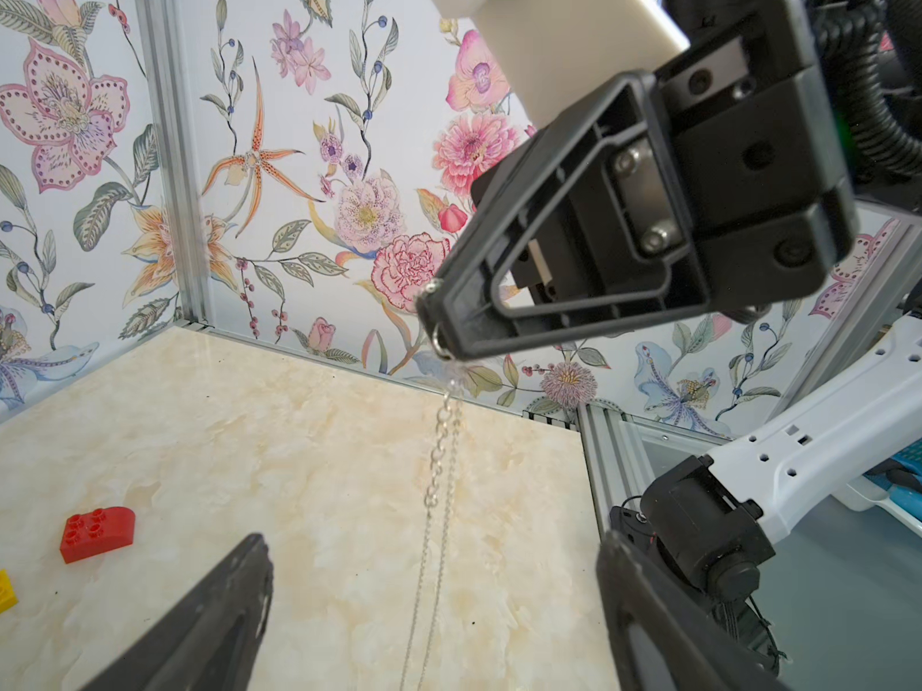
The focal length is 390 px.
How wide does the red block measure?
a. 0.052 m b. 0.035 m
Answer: b
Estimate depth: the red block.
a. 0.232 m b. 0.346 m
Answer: b
